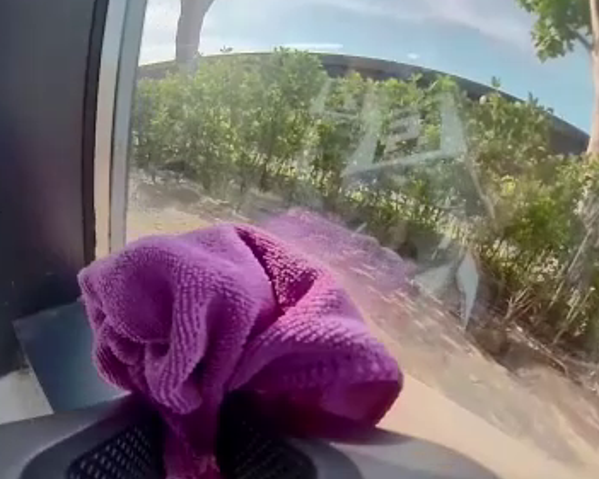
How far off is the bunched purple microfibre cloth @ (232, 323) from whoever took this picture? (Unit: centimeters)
5.6
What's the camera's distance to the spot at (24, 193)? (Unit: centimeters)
9.7
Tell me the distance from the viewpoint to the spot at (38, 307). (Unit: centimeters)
11.8
